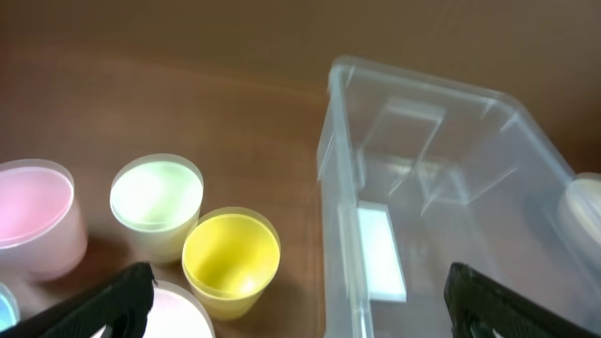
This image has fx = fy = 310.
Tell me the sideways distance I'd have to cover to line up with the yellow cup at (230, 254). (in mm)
left: 69
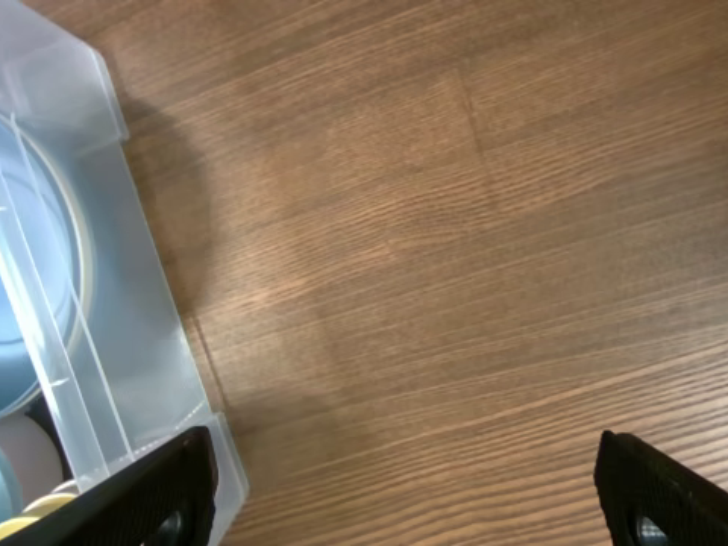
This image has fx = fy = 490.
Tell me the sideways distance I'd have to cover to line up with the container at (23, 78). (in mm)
left: 212
